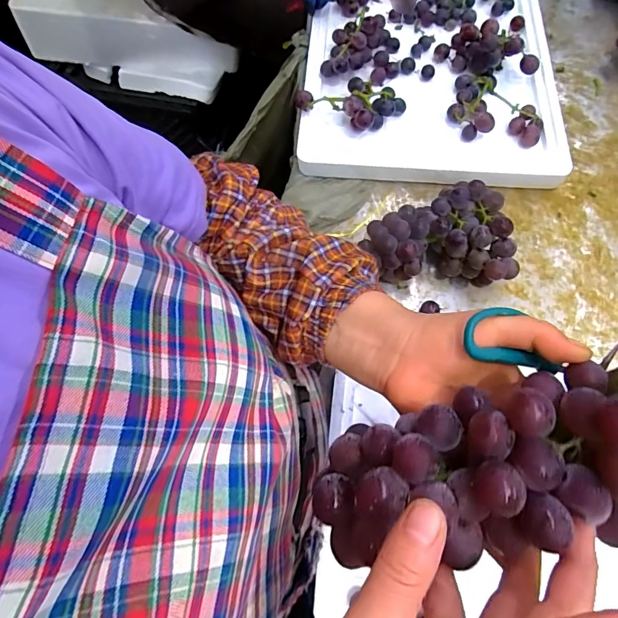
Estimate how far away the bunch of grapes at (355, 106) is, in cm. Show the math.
Edges: (302, 89), (395, 116)
Actual span ≈ 14.4 cm
Span in the image = √((395 - 302)² + (116 - 89)²) = 97 px
Focal length ≈ 410 px
Distance from the camera = focal length · actual span / span in the image = 410 · 14.4 / 97 = 60.9 cm
